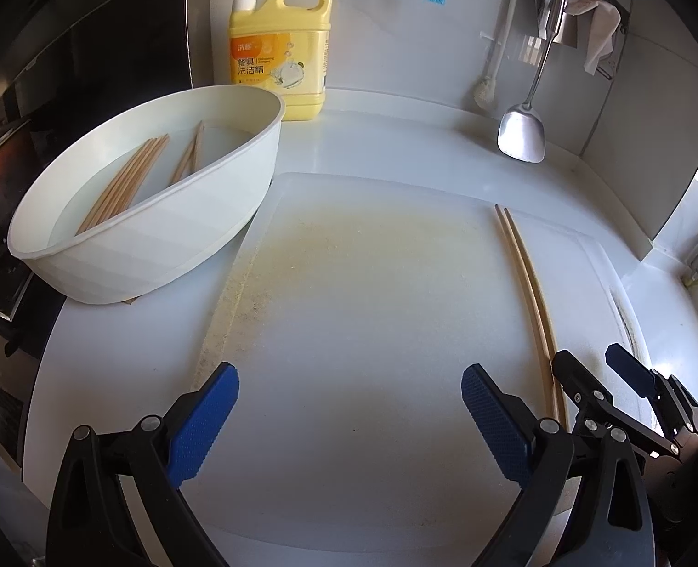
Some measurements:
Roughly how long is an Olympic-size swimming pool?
An Olympic-size swimming pool is 50 metres long.

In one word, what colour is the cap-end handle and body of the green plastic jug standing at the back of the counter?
Yellow

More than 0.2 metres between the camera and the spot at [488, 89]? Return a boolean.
true

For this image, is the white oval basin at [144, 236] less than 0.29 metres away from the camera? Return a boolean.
true

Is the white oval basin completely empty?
No, it isn't.

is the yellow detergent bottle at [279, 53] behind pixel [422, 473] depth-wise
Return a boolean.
true

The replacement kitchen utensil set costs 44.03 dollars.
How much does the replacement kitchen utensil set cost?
The replacement kitchen utensil set costs 44.03 dollars.

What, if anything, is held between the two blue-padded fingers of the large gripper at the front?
Nothing is held between them; the gripper is open.

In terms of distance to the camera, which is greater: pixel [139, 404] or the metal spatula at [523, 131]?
the metal spatula at [523, 131]

